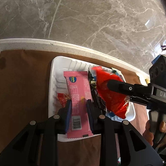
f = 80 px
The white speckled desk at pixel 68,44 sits 0.207m from the camera.
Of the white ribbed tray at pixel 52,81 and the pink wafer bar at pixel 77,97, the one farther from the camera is the white ribbed tray.
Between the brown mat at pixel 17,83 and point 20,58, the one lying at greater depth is point 20,58.
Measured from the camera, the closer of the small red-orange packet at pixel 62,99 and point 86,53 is the small red-orange packet at pixel 62,99.
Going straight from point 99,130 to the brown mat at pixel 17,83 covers 0.174m.
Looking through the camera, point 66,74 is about 0.138m away.
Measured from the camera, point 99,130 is 0.065m away.
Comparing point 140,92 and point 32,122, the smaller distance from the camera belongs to point 32,122.
